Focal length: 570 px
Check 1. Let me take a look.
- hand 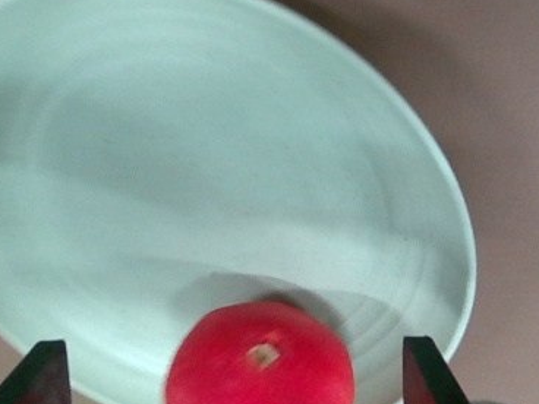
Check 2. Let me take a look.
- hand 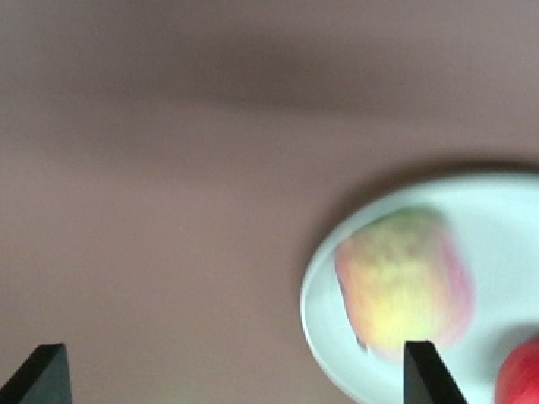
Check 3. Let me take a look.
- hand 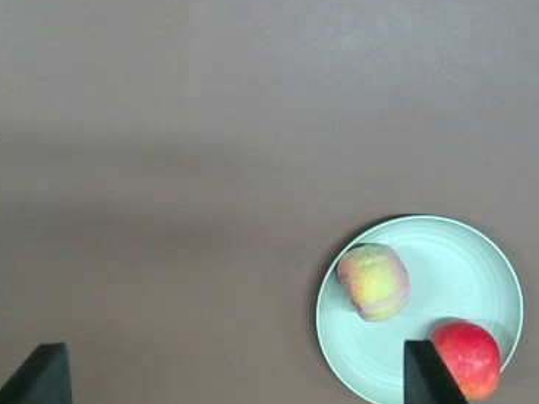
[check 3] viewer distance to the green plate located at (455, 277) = 636 millimetres
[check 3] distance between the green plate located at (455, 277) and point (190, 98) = 350 millimetres
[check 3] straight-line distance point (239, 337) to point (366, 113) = 290 millimetres
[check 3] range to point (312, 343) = 661 millimetres
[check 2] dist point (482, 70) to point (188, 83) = 156 millimetres
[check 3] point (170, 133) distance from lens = 612 millimetres
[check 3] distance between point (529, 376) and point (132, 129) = 527 millimetres
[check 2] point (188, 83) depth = 314 millimetres
